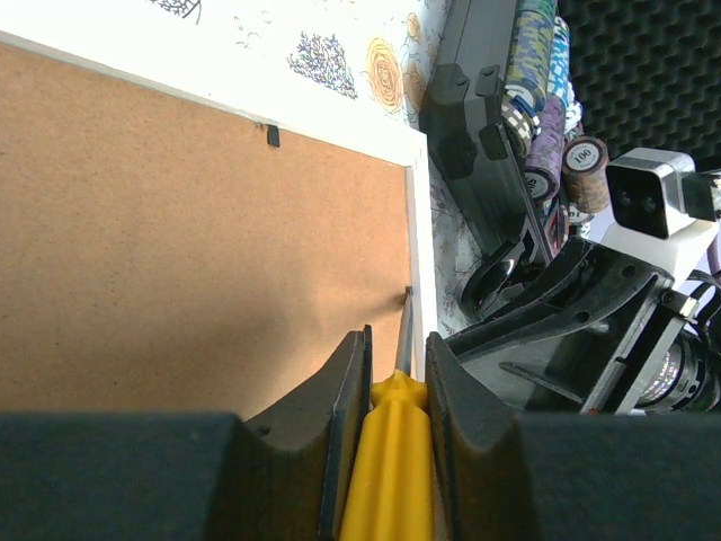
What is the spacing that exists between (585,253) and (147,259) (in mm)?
221

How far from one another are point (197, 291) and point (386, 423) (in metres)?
0.07

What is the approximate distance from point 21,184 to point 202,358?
0.06m

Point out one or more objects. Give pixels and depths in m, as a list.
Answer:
- case (690, 68): 0.425 m
- screwdriver (385, 475): 0.082 m
- backing board (127, 225): 0.124 m

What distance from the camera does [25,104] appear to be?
105 millimetres

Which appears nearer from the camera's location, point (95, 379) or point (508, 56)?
point (95, 379)

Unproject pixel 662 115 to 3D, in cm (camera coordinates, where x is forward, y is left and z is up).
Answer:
(47.3, -31.3, 16.1)

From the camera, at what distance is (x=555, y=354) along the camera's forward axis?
0.24 m

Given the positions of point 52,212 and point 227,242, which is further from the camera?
point 227,242

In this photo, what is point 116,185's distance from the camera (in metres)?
0.12

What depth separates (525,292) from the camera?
27.0 centimetres

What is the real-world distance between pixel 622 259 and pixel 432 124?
0.13 metres

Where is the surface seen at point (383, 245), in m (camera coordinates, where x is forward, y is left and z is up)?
(0.208, -0.010, 0.011)

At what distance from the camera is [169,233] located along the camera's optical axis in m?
0.13

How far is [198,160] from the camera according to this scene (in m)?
0.14

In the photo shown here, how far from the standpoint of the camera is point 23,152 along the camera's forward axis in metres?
0.10

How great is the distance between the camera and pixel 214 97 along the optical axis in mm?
137

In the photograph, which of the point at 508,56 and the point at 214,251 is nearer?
the point at 214,251
